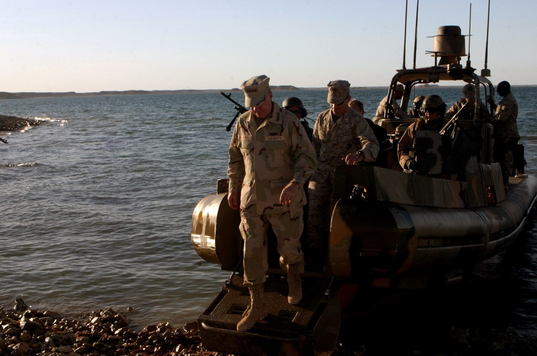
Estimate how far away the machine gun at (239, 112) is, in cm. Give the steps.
Edges: (223, 91), (228, 131)
Physical size ≈ 35.3 cm
Apparent size = √((228 - 223)² + (131 - 91)²) = 40 px
Focal length ≈ 640 px
Depth = focal length × physical size / apparent size = 640 × 35.3 / 40 = 564.8 cm
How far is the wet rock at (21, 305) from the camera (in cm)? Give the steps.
Edges: (13, 307), (29, 307)
Physical size ≈ 15.8 cm
Apparent size = 29 - 13 = 16 px
Depth = focal length × physical size / apparent size = 640 × 15.8 / 16 = 632.0 cm
